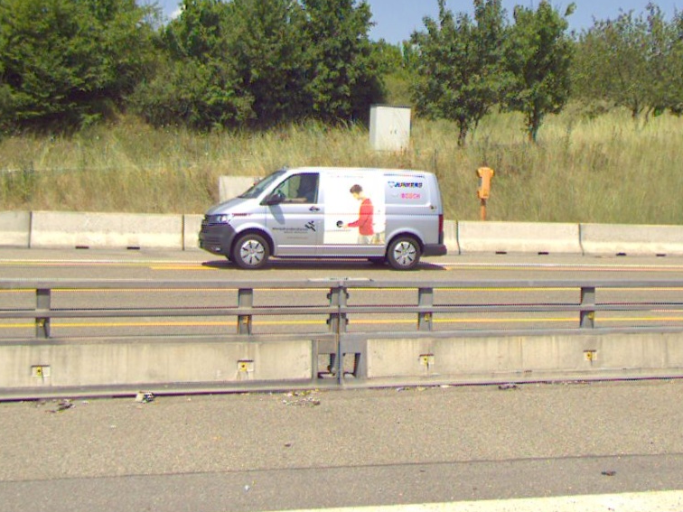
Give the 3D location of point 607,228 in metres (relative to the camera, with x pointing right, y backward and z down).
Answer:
(7.17, -24.27, -0.73)

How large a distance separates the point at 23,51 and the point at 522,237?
2393 centimetres

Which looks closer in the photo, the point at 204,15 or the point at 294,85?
the point at 204,15

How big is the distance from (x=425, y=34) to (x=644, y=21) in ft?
34.8

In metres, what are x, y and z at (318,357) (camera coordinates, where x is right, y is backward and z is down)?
(-0.19, -7.22, 0.78)

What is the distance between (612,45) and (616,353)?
98.2 feet

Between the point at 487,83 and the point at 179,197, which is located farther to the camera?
the point at 487,83

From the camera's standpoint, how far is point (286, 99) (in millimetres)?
45381

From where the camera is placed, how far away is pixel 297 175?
85.6 feet

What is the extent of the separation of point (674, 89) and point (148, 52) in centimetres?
2498

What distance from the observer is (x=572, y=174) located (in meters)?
28.9

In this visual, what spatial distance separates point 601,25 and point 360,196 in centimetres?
2190

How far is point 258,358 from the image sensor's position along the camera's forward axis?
22.5 ft

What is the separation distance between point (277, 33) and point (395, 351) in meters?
40.9

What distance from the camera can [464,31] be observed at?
30.4 m

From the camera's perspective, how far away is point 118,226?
2082 cm

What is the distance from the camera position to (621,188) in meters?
28.5

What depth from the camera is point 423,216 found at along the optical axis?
57.3 feet

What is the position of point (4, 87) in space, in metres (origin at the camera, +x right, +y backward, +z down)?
(-14.39, -37.06, -6.91)

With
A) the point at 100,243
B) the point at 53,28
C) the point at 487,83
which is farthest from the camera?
the point at 53,28

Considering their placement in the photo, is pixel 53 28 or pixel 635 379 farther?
pixel 53 28

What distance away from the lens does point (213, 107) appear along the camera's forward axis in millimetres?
42900

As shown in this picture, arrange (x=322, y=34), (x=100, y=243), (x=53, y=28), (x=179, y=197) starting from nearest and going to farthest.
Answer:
(x=100, y=243), (x=179, y=197), (x=53, y=28), (x=322, y=34)
